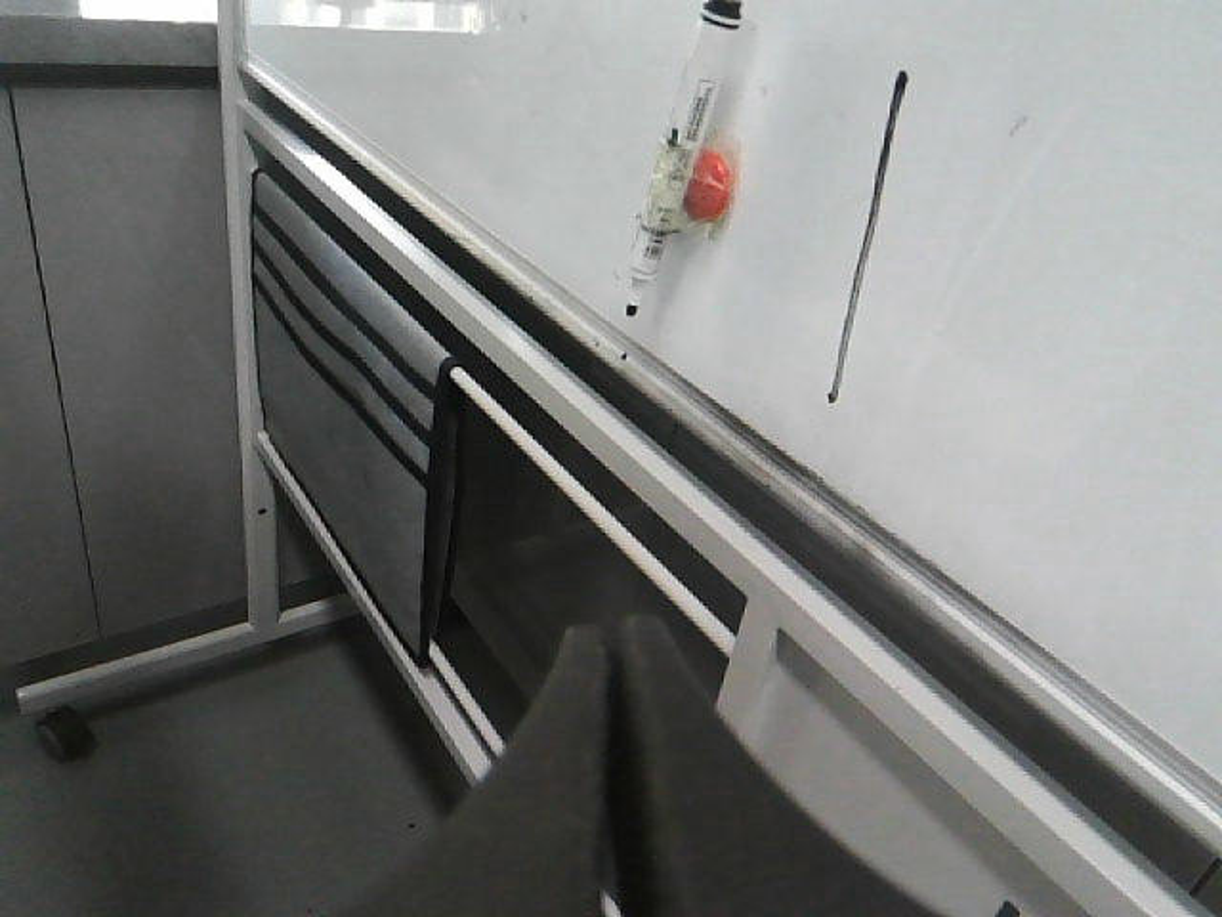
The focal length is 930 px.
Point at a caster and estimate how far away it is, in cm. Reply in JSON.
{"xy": [67, 730], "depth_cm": 119.0}
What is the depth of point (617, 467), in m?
0.483
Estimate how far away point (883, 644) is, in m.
0.378
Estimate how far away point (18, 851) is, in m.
1.077
